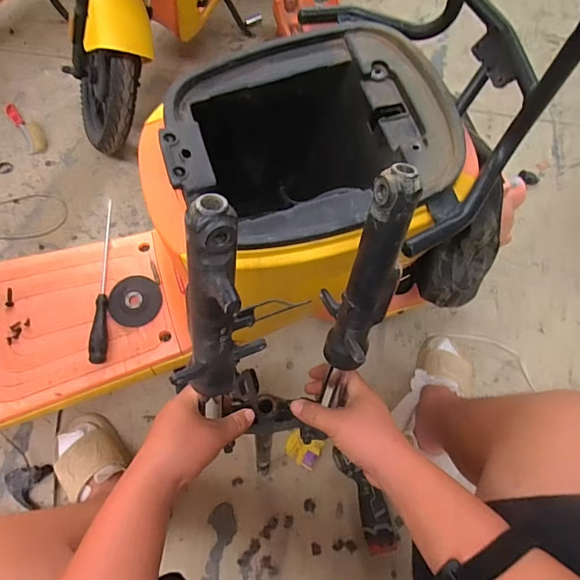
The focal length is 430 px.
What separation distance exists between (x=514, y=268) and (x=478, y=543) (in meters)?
0.959

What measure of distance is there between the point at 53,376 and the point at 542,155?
1547 millimetres

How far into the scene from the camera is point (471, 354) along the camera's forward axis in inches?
39.45

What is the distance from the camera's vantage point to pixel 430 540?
0.358 m

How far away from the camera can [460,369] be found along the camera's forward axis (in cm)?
92.1

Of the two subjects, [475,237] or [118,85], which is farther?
[118,85]

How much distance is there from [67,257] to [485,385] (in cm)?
90.5

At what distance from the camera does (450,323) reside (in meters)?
1.044

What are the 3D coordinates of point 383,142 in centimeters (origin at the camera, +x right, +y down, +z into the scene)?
(10.5, -16.4, 47.5)

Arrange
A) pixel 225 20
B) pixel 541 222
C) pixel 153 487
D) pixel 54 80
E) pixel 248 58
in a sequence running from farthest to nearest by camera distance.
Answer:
pixel 225 20 → pixel 54 80 → pixel 541 222 → pixel 248 58 → pixel 153 487

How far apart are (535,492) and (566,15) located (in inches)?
92.55

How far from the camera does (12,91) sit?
4.821 feet

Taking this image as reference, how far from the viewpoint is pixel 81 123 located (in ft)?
4.413

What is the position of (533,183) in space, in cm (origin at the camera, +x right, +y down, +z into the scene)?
(75.5, -33.0, 132.1)

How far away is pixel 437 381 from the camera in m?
0.871

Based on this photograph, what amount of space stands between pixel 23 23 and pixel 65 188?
101.9cm

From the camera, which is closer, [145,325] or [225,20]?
[145,325]

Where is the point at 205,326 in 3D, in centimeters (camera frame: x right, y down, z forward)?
(-6.5, 2.8, 32.8)

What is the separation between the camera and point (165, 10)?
118.9cm

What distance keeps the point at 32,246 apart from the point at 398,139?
40.38 inches

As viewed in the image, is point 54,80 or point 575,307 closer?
point 575,307

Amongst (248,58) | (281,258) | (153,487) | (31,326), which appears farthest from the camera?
(31,326)

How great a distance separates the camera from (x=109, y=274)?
733 mm
